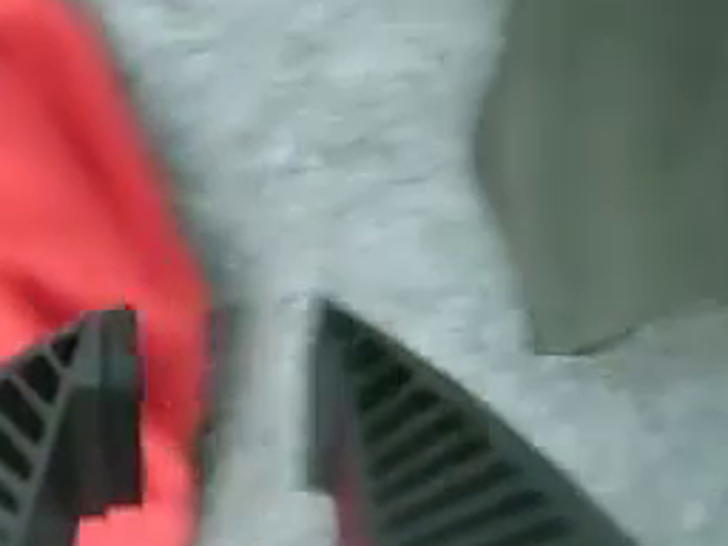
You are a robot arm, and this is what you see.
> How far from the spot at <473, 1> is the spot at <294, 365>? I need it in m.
0.084 metres
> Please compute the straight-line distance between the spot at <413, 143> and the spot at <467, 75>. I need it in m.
0.018 metres
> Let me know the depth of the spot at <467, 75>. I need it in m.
0.264 metres
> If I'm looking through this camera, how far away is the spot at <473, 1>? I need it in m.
0.262 metres
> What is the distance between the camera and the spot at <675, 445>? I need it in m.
0.273 metres
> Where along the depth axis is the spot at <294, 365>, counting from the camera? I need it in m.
0.270 metres
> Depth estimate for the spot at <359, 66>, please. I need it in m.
0.264 metres
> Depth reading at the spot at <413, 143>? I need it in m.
0.265 metres
